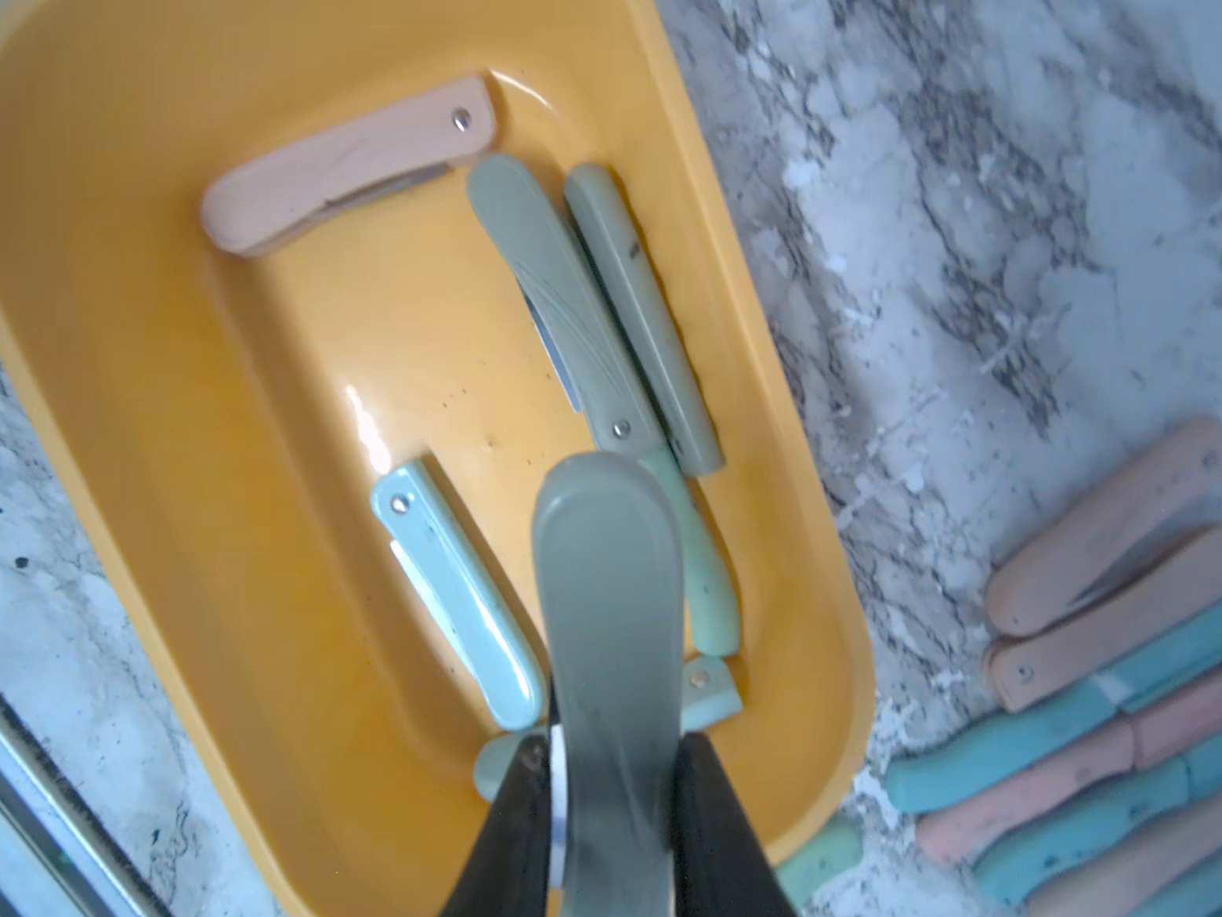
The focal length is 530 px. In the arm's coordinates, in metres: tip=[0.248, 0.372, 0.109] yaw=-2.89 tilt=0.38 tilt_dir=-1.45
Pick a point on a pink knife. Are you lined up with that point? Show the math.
Pink knife: pixel (347, 162)
Where the gripper would land: (602, 768)
Error right in the image: about -0.077 m
Error up in the image: about 0.134 m
Image right, in the arm's axes = (cos(yaw), sin(yaw)) = (cos(-2.89), sin(-2.89)) = (-0.969, -0.249)
Image up, in the arm's axes = (-sin(yaw), cos(yaw)) = (0.249, -0.969)
Move = error right * image right + error up * image up = -0.077 * (-0.969, -0.249) + 0.134 * (0.249, -0.969) = (0.108, -0.111) m
Target = tip + move = (0.248, 0.372) + (0.108, -0.111) = (0.356, 0.261) m
Distance to move = sqrt(0.108^2 + (-0.111)^2) = 0.155 m
Lined up (within 0.02 m)? 0.155 >= 0.02, so no
